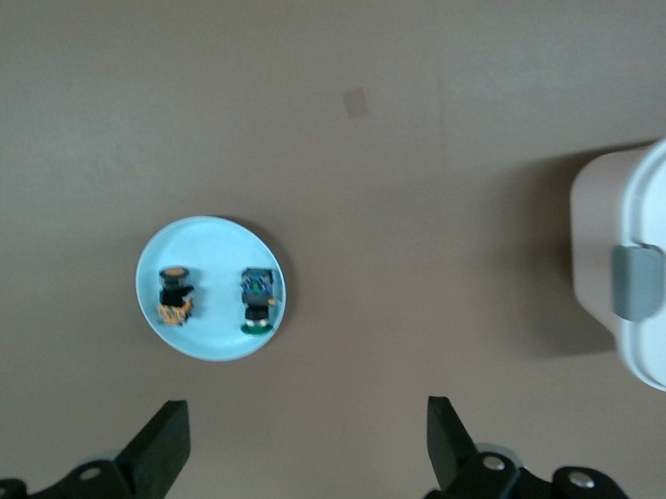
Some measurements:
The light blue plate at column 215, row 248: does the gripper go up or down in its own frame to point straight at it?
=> Up.
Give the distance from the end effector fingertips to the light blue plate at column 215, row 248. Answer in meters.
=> 0.368 m.
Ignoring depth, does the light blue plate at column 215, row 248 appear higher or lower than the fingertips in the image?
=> Higher.
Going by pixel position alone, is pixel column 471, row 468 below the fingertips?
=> Yes.
